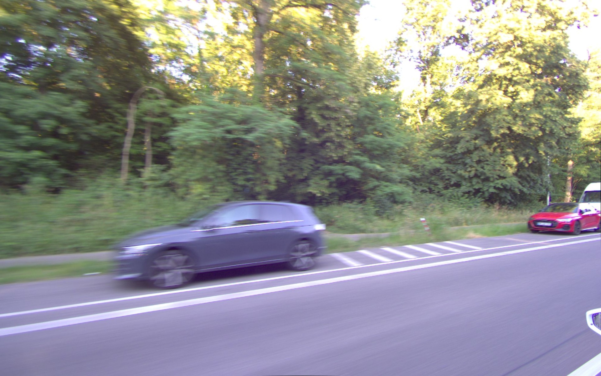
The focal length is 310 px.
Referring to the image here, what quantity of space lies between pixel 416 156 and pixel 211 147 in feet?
57.7

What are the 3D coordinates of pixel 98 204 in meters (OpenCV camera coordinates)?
(-7.27, 0.47, 10.96)

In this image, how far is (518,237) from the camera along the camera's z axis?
11.2 metres

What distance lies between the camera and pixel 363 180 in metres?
18.9

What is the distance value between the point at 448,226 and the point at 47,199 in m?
15.4

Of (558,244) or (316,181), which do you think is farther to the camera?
(316,181)

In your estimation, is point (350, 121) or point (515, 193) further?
point (515, 193)

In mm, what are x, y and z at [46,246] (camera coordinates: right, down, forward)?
(-7271, 1519, 8755)

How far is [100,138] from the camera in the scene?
17.4 meters

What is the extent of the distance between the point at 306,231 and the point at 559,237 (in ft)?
33.2

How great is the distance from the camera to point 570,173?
32.5 metres

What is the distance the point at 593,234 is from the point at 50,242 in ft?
60.8

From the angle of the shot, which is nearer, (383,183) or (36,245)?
(36,245)

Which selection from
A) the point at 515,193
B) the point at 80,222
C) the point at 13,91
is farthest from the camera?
the point at 515,193

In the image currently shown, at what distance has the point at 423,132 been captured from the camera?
2439 cm

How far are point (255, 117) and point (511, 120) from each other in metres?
18.0

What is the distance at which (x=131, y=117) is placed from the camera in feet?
50.2

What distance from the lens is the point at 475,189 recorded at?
23943 millimetres

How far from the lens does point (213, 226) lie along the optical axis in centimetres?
564

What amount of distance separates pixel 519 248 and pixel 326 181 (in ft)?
35.5

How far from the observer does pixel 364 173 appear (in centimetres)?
2228

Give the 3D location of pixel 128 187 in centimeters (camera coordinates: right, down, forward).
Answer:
(-726, -10, 1287)

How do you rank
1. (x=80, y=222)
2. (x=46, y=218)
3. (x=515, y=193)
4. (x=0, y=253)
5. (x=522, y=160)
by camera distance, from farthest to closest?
(x=515, y=193), (x=522, y=160), (x=80, y=222), (x=46, y=218), (x=0, y=253)
